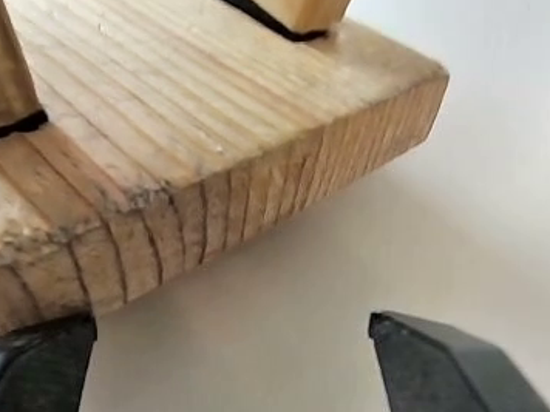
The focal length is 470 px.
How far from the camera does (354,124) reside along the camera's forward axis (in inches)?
4.83

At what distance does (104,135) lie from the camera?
3.87 inches

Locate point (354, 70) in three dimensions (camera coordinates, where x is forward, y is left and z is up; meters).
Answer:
(0.138, -0.021, 0.036)

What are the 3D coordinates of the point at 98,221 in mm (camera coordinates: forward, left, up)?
(80, 30, -3)

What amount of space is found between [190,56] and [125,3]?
0.036 metres

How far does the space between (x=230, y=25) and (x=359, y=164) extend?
5.7cm

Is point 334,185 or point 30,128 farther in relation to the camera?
point 334,185

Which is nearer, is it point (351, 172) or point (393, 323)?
point (393, 323)

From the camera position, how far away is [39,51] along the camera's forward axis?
0.119 m

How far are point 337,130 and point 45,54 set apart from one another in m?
0.072

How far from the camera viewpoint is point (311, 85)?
0.419 feet

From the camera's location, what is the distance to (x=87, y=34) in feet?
0.429

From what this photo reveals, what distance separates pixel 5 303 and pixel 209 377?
0.055 meters

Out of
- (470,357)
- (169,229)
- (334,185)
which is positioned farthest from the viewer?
(334,185)

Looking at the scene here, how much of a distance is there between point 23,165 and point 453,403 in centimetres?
8.4

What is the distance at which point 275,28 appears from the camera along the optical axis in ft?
0.504

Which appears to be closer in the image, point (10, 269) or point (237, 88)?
point (10, 269)

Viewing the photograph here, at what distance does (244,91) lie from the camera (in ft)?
0.396

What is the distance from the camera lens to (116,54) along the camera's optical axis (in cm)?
12.4

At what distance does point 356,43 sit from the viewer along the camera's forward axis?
0.156m

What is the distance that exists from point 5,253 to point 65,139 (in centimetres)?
3.1

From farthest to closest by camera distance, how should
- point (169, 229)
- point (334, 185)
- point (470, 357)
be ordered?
point (334, 185), point (169, 229), point (470, 357)

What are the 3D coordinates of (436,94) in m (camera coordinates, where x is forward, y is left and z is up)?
(0.152, -0.048, 0.032)
